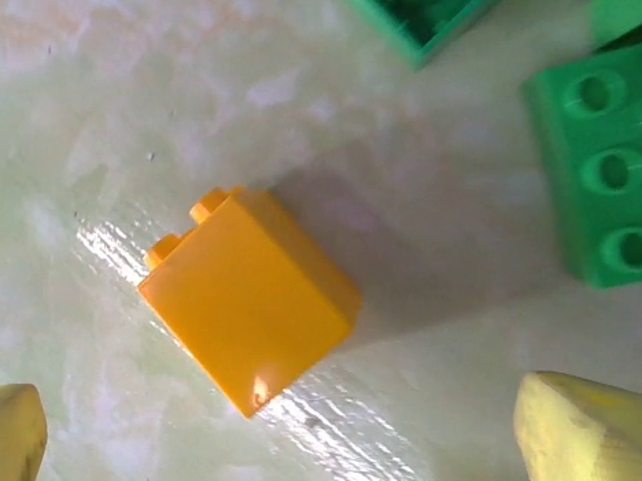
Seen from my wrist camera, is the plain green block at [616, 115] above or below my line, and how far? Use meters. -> Moving 0.042 metres up aligns it.
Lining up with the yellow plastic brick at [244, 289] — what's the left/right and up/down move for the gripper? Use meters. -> Move 0.007 metres left and 0.006 metres up.
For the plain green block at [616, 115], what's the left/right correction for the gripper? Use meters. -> 0.069 metres right, roughly.
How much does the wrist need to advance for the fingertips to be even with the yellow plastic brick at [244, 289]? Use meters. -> 0.026 metres.
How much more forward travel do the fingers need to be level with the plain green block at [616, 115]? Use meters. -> Approximately 0.035 metres.
